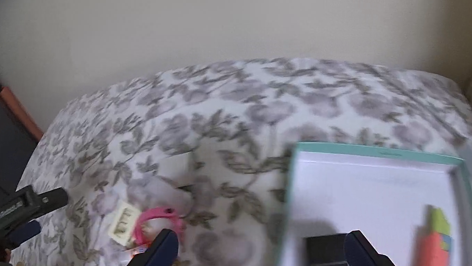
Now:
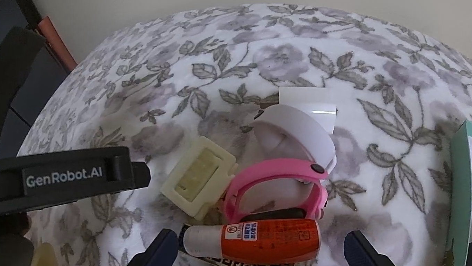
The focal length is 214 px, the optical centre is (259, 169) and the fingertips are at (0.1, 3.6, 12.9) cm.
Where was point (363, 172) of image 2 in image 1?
[216, 204]
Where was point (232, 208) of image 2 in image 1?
[138, 238]
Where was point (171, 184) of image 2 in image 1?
[112, 230]
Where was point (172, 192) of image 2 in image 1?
[113, 235]
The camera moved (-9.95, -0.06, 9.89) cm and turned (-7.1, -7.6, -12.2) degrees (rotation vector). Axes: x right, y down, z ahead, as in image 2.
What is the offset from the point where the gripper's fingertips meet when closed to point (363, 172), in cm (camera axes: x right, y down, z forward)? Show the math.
Same point in image 1: (216, 204)
Lens distortion: too large to triangulate
Estimated depth ~ 14.7 cm
Right of the camera ~ 7.8 cm
Down from the camera ~ 0.2 cm
From the fingertips = (right, down, depth) - fingertips = (7.8, 0.2, 14.7) - (0.1, 3.6, 12.9) = (7.7, -3.4, 1.8) cm
Would the fingertips close on that exact spot? no
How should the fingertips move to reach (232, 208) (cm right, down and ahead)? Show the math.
Same point in image 1: (138, 238)
Lens distortion: too large to triangulate
Estimated depth ~ 12.2 cm
Right of the camera = (x - centre x) * depth / focal length = (232 - 259) * 12.2 / 214 = -1.5 cm
Down from the camera = (y - centre y) * depth / focal length = (208 - 169) * 12.2 / 214 = 2.2 cm
From the fingertips = (right, down, depth) - fingertips = (-1.5, 2.2, 12.2) - (0.1, 3.6, 12.9) = (-1.6, -1.4, -0.7) cm
Would the fingertips close on that exact spot? maybe
